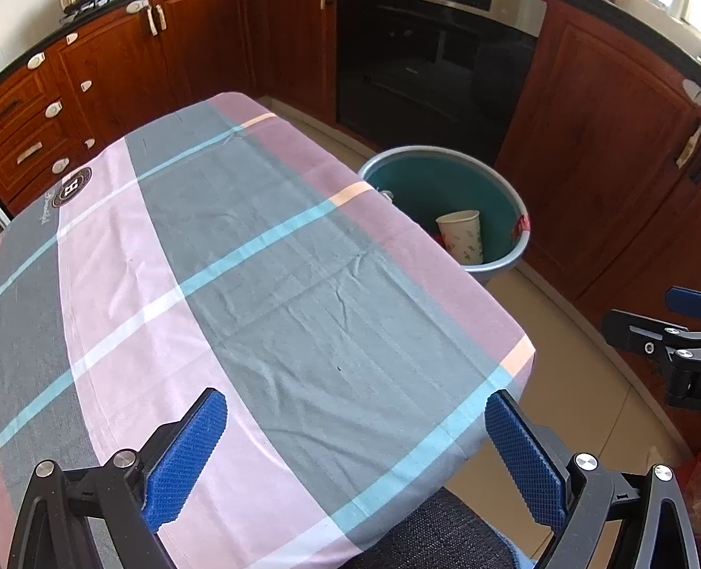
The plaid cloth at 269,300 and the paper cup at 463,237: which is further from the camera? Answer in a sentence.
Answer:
Of the plaid cloth at 269,300 and the paper cup at 463,237, the one with the larger depth is the paper cup.
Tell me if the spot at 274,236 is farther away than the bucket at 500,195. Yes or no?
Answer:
no
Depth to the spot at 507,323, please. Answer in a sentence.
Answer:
The spot at 507,323 appears at a camera distance of 23.2 centimeters.
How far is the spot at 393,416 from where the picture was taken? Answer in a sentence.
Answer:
Measured from the camera, the spot at 393,416 is 19.3 centimeters away.
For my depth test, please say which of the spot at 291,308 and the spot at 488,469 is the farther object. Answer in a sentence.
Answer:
From the camera's viewpoint, the farther of the spot at 291,308 and the spot at 488,469 is the spot at 488,469.
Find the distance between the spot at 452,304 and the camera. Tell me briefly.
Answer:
The camera depth at the spot at 452,304 is 24.0 centimeters.
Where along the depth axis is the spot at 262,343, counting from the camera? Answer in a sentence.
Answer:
The image puts the spot at 262,343 at a depth of 21.9 centimeters.
